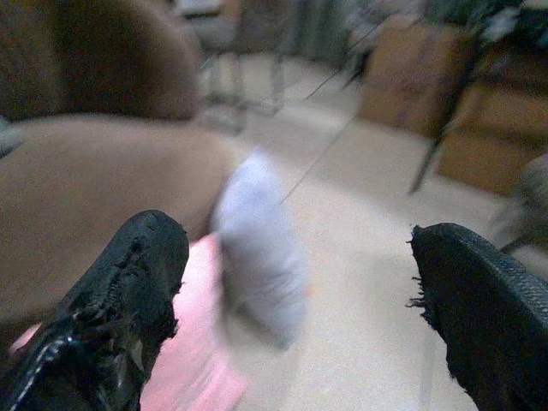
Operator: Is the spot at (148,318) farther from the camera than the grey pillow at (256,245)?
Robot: no
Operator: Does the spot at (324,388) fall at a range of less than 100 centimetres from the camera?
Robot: yes
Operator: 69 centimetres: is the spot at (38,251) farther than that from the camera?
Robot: no
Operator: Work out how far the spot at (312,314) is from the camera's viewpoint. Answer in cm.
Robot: I'd say 86 centimetres.
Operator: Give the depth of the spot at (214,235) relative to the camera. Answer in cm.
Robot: Somewhere near 58 centimetres.
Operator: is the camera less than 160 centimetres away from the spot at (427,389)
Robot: yes
